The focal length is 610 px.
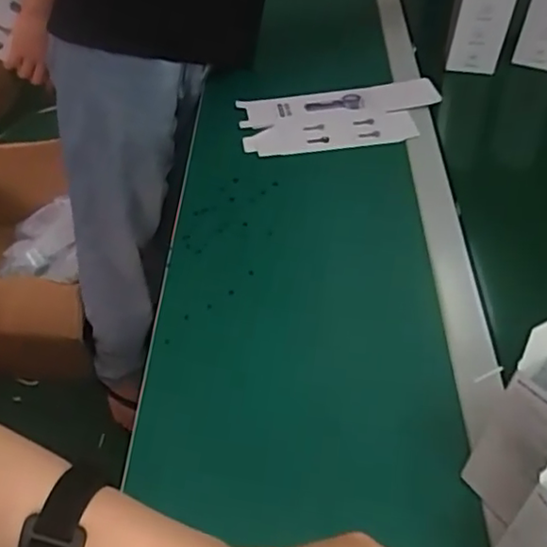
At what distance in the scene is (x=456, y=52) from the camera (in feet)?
3.165

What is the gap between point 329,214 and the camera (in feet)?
2.498

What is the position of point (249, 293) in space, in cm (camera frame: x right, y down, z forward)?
(-2.8, 2.2, 68.5)

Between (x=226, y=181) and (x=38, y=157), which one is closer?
(x=226, y=181)

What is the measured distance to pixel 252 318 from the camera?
67.4 cm

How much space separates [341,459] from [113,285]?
643 mm

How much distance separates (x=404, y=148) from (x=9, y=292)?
34.48 inches

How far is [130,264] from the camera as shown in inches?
43.12

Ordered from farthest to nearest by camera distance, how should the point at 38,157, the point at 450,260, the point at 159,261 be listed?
the point at 38,157 > the point at 159,261 > the point at 450,260

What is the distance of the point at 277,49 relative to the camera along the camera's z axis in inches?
36.95

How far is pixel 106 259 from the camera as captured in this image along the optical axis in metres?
1.119

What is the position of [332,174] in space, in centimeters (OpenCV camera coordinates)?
(7.7, -13.1, 81.4)

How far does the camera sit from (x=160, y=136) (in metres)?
0.915

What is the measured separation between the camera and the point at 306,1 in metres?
1.231

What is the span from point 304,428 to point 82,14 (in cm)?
70.2

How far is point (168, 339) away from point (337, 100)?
0.479m

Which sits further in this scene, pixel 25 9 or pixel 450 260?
pixel 25 9

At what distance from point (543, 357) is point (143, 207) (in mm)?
694

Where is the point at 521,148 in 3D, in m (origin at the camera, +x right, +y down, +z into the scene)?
(0.441, -0.227, 1.137)

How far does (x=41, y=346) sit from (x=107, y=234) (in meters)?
0.371

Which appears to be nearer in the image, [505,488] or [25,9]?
[505,488]

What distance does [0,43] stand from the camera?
2.956 feet

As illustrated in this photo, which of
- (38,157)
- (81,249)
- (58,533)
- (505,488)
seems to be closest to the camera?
(58,533)
